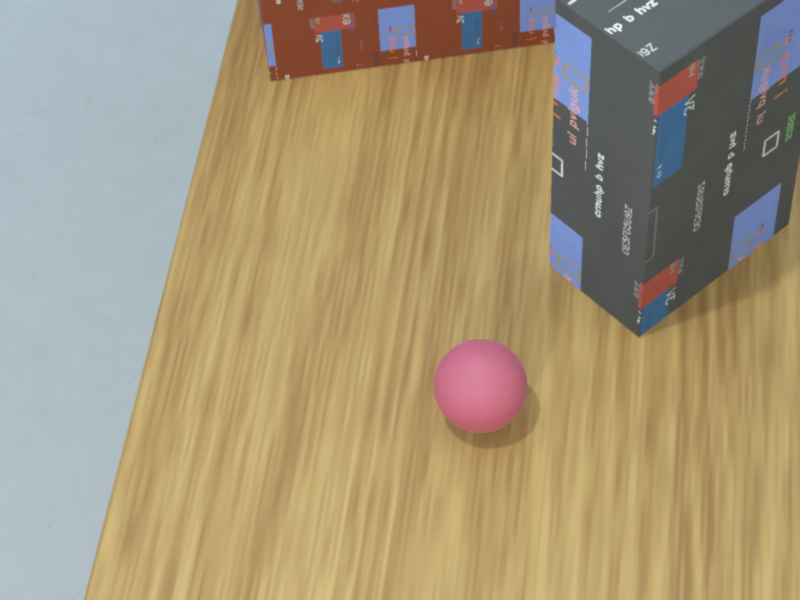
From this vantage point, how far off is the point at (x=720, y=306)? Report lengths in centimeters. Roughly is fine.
90 cm

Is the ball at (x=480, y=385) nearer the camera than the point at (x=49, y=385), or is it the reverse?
the ball at (x=480, y=385)

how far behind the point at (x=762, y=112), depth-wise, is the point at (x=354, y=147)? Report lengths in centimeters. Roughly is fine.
13 cm

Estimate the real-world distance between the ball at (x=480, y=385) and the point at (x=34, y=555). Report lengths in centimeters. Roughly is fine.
87 cm

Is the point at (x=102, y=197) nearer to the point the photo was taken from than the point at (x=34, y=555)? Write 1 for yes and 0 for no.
0

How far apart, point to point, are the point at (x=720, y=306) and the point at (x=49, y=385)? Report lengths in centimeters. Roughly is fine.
95 cm

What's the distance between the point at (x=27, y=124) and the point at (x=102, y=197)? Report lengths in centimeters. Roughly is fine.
13 cm

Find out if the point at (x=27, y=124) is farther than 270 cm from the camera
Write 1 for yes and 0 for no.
0

